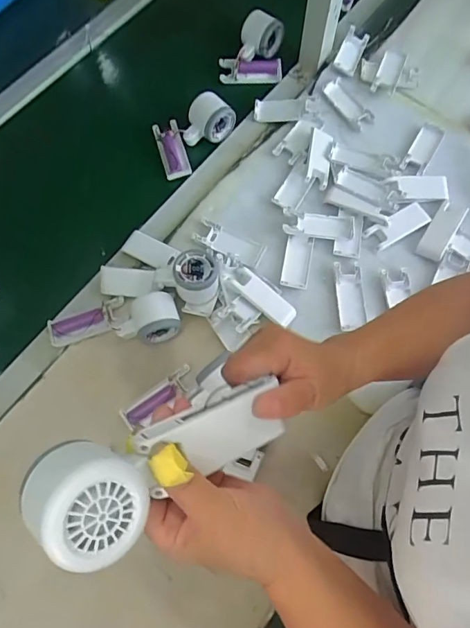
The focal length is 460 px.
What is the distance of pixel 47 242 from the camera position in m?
0.878

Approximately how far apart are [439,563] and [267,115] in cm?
69.5

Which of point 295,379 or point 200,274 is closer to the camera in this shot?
point 295,379

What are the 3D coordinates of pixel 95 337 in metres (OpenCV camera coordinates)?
(-0.187, 0.031, 0.622)

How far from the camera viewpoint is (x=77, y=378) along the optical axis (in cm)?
62.1

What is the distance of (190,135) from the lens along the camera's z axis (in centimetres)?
72.9

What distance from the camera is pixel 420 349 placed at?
14.96 inches

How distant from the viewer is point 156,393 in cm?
59.5

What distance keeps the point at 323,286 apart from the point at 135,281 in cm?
26.5

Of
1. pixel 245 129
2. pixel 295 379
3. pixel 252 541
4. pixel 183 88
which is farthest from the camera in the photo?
pixel 183 88

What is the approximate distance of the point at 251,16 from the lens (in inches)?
29.93

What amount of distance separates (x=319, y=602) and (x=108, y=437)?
39.7 centimetres

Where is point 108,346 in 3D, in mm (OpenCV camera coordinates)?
(-171, 45, 625)

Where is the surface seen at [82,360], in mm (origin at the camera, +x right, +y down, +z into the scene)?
(-204, 63, 623)

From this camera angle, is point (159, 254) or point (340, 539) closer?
point (340, 539)

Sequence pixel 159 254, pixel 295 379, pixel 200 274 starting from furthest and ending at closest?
pixel 159 254 → pixel 200 274 → pixel 295 379

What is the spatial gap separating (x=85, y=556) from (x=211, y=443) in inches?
3.65

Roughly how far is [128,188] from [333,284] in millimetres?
363

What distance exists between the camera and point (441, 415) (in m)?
0.280

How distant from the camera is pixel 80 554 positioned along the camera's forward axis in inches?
9.21

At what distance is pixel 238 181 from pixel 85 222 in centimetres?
30.1

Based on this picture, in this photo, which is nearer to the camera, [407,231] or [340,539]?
[340,539]

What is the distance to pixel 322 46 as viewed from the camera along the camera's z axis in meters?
0.854
